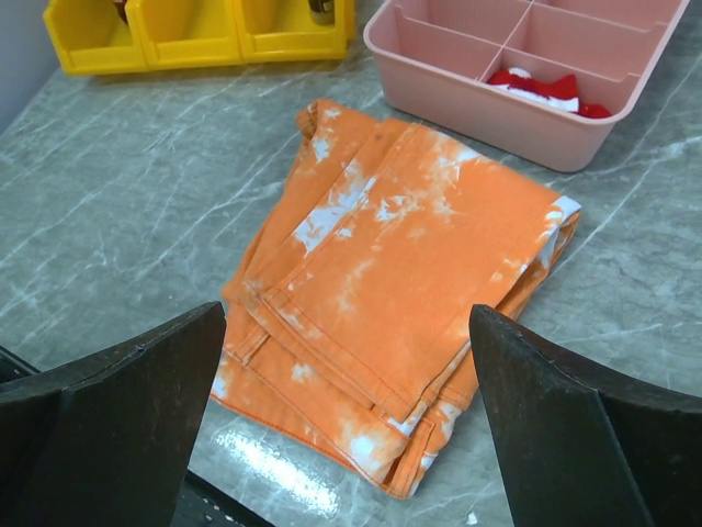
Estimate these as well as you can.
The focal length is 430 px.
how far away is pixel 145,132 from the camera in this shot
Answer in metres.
0.511 metres
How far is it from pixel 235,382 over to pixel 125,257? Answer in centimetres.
20.6 centimetres
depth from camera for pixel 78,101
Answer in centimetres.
55.4 centimetres
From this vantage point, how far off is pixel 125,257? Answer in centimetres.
44.8 centimetres
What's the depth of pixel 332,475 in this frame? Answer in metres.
0.335 metres
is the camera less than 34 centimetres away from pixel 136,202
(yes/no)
No
